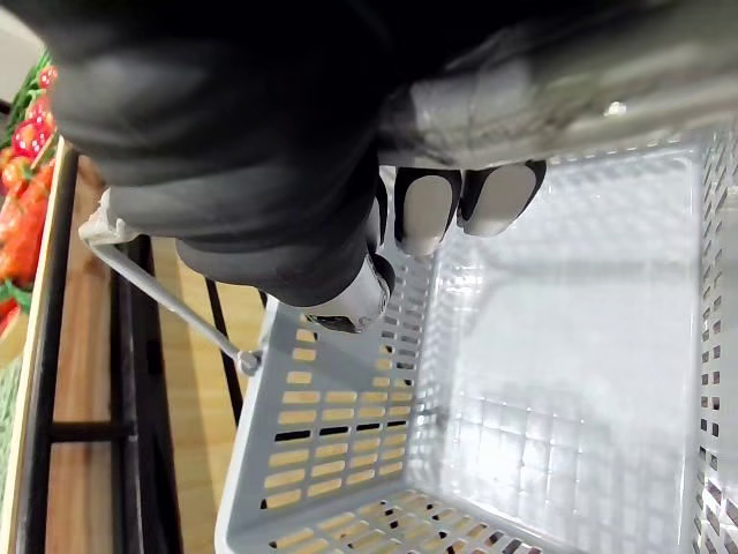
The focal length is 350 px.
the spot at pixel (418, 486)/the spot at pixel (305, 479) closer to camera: The spot at pixel (305, 479).
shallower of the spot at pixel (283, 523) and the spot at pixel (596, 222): The spot at pixel (283, 523).
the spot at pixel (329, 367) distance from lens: 26.9 centimetres.
